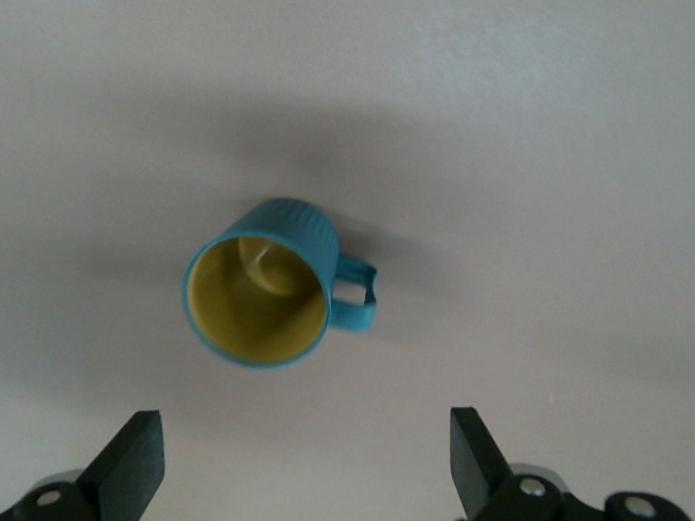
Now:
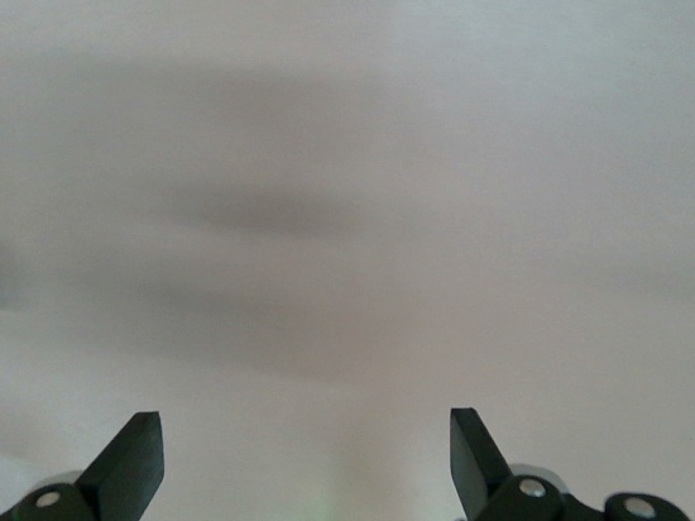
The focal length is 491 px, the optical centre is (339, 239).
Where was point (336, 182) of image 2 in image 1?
[57, 185]
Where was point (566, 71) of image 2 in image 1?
[298, 73]
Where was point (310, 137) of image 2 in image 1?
[23, 129]
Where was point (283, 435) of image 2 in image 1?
[26, 477]
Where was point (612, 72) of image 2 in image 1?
[349, 79]
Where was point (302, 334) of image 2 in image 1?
[36, 359]
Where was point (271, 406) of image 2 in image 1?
[9, 441]
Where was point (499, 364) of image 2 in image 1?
[257, 415]
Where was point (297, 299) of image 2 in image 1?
[27, 317]
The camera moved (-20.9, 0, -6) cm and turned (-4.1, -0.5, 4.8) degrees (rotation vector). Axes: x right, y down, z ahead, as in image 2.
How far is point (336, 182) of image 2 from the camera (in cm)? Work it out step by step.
Match in image 1: (57, 185)
Lens distortion: small
Without the rotation = (57, 185) rotated by (4.1, 0.5, -4.8) degrees = (55, 173)
Disparity in x = 55 − 336 = -281 px
Pixels from centre = 55 − 339 = -284 px
Depth = (focal length × move right − pixels from centre × move ahead) ÷ disparity = (491 × (-20.9) − (-284) × (-6)) ÷ (-281) = (-10261.9 − 1704) ÷ (-281) = -11965.9 ÷ (-281) = 42.6 cm
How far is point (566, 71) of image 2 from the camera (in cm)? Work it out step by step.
Match in image 1: (298, 73)
Lens distortion: small
Without the rotation = (298, 73) rotated by (4.1, 0.5, -4.8) degrees = (286, 37)
Disparity in x = 286 − 566 = -280 px
Pixels from centre = 286 − 339 = -53 px
Depth = (focal length × move right − pixels from centre × move ahead) ÷ disparity = (491 × (-20.9) − (-53) × (-6)) ÷ (-280) = (-10261.9 − 318) ÷ (-280) = -10579.9 ÷ (-280) = 37.8 cm
